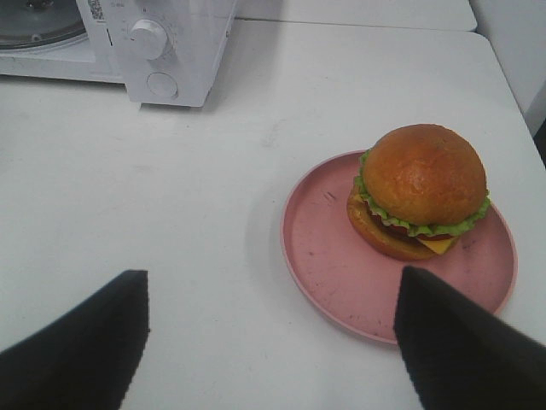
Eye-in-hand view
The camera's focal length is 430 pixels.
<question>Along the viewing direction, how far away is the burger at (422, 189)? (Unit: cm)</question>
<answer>34.5cm</answer>
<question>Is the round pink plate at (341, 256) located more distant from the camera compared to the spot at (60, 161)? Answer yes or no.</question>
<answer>No</answer>
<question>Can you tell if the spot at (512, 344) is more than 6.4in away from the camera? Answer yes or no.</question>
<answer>No</answer>
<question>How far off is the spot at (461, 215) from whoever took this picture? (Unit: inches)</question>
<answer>14.0in</answer>
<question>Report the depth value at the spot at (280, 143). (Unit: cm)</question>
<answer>50.9cm</answer>
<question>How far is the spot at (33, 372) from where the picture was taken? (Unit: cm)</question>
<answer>6.9cm</answer>
